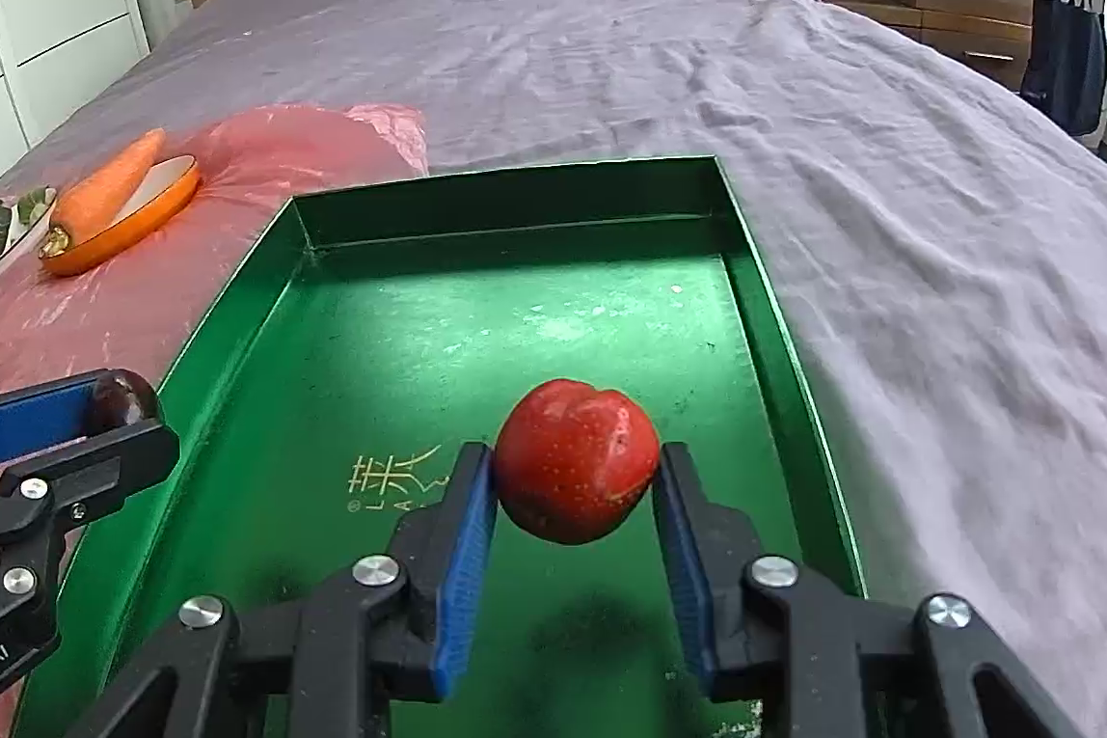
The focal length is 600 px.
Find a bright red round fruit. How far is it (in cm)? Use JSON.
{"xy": [577, 451], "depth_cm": 10.6}
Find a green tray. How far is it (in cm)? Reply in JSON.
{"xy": [389, 321], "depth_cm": 24.8}
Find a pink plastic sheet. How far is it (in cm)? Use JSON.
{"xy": [132, 313], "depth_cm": 26.8}
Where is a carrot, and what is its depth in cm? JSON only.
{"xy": [89, 204], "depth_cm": 36.8}
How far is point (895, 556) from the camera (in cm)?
13.4
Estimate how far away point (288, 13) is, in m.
1.050
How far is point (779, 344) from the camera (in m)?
0.177
